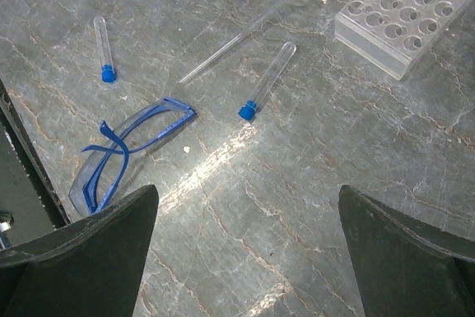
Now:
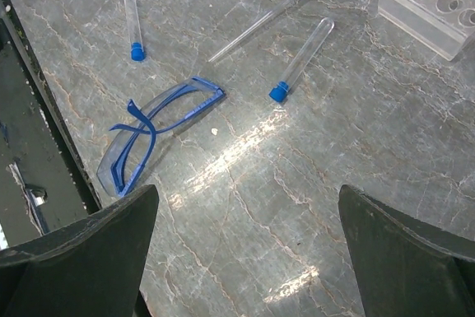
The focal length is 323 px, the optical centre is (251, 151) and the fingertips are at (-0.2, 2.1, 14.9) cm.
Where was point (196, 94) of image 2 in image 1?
[168, 114]
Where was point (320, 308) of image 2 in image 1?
[294, 315]
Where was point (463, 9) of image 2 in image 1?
[406, 35]
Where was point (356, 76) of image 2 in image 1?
[317, 94]
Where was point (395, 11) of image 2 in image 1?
[349, 36]
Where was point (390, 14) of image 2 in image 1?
[346, 38]
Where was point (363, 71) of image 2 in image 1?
[324, 90]
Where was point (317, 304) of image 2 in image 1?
[290, 311]
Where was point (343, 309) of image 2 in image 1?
[315, 314]
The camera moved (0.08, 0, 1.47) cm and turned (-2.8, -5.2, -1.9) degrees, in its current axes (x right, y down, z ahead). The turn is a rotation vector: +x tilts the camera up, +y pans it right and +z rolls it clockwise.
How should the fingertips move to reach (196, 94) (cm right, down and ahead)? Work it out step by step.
In image 1: (168, 114)
Lens distortion: small
Without the rotation = (168, 114) rotated by (2.8, 5.2, 1.9) degrees = (200, 97)
Parallax in x = 200 - 196 = 4 px, too small to triangulate
Estimated depth: about 32.7 cm
Right of the camera = (x - centre x) * depth / focal length = (196 - 251) * 32.7 / 323 = -5.6 cm
Down from the camera = (y - centre y) * depth / focal length = (94 - 151) * 32.7 / 323 = -5.8 cm
From the fingertips = (right, down, depth) - fingertips = (-5.6, -5.8, 32.7) - (-0.2, 2.1, 14.9) = (-5.4, -7.9, 17.8) cm
If I closed now, would that point be between the fingertips? no
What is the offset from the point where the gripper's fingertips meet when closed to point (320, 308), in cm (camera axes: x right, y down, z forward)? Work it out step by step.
In image 1: (294, 315)
Lens distortion: small
Without the rotation = (294, 315) rotated by (2.8, 5.2, 1.9) degrees = (318, 300)
Parallax in y = 300 - 308 = -8 px, too small to triangulate
Estimated depth: about 26.0 cm
Right of the camera = (x - centre x) * depth / focal length = (320 - 251) * 26.0 / 323 = 5.6 cm
Down from the camera = (y - centre y) * depth / focal length = (308 - 151) * 26.0 / 323 = 12.6 cm
From the fingertips = (right, down, depth) - fingertips = (5.6, 12.6, 26.0) - (-0.2, 2.1, 14.9) = (5.8, 10.5, 11.1) cm
If I closed now, would that point be between the fingertips? no
